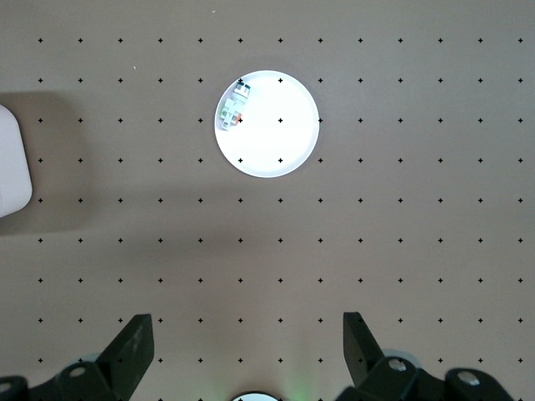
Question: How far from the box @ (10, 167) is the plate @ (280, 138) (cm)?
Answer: approx. 46.5 cm

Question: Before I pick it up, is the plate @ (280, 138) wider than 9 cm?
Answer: yes

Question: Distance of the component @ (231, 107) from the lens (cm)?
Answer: approx. 54.3 cm

